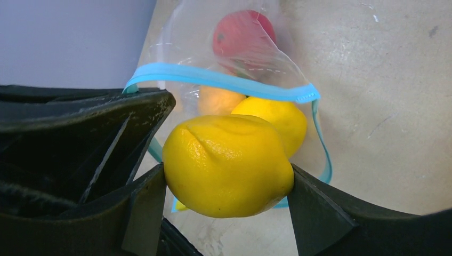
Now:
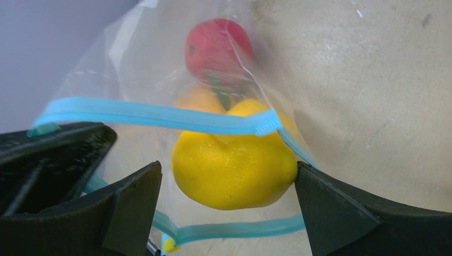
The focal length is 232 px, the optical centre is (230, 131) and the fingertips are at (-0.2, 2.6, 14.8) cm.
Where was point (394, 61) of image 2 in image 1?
[401, 64]
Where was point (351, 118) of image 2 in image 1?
[357, 111]
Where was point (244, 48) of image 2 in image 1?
[272, 37]
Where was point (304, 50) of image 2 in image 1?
[321, 46]
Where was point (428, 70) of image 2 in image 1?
[429, 75]
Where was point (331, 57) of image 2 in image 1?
[345, 55]
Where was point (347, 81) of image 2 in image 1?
[357, 78]
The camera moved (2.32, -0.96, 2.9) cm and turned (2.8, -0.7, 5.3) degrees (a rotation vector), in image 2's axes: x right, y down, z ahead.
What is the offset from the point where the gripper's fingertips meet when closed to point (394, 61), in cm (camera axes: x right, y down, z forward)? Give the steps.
In image 1: (401, 64)
Lens distortion: small
With the camera's turn undone = (401, 64) rotated by (-2.8, 0.7, -5.3) degrees = (397, 60)
Parallax in x = 397 − 394 = 3 px, too small to triangulate
Depth ≈ 20.1 cm
Right of the camera ≈ 14.4 cm
Down from the camera ≈ -6.2 cm
From the fingertips = (right, down, depth) − fingertips = (14.4, -6.2, 20.1) − (-0.2, 2.6, 14.8) = (14.6, -8.8, 5.3) cm
Between the fingers? no
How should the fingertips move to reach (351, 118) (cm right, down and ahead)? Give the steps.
In image 1: (357, 111)
Lens distortion: small
With the camera's turn undone = (357, 111) rotated by (-2.8, 0.7, -5.3) degrees = (358, 110)
Parallax in y = 110 − 118 = -8 px, too small to triangulate
Depth ≈ 21.9 cm
Right of the camera = (x − centre x) × depth / focal length = (351 − 230) × 21.9 / 232 = 11.4 cm
Down from the camera = (y − centre y) × depth / focal length = (118 − 131) × 21.9 / 232 = -1.2 cm
From the fingertips = (right, down, depth) − fingertips = (11.4, -1.2, 21.9) − (-0.2, 2.6, 14.8) = (11.6, -3.8, 7.1) cm
Between the fingers? no
